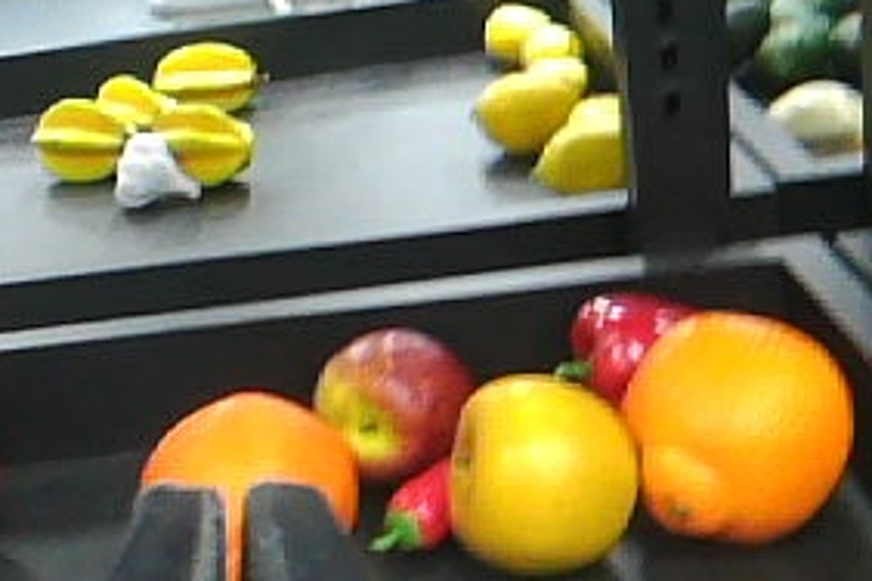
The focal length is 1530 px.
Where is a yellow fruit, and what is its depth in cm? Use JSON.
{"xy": [548, 477], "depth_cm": 63.6}
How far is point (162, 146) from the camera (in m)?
1.26
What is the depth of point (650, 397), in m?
0.67
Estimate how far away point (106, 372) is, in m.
0.83
